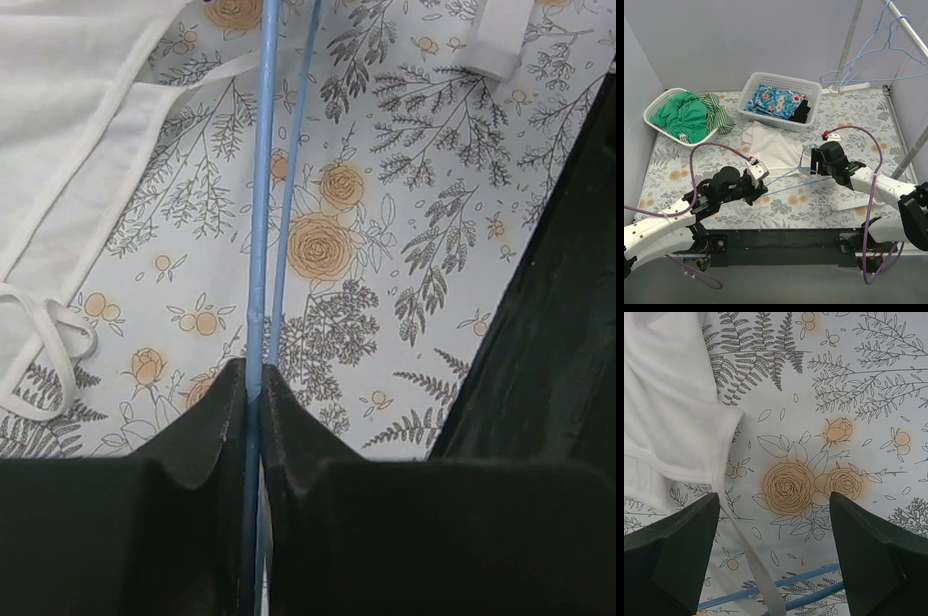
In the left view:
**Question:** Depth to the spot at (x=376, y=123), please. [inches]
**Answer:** 12.5 in

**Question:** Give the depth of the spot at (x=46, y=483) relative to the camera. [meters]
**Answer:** 0.030 m

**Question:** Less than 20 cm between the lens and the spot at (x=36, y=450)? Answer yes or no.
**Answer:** no

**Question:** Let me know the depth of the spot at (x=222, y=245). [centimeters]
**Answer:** 28.3 cm

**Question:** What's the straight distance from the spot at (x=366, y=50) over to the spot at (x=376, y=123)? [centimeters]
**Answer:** 5.3 cm

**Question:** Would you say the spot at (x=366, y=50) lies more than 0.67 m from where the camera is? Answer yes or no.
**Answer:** no

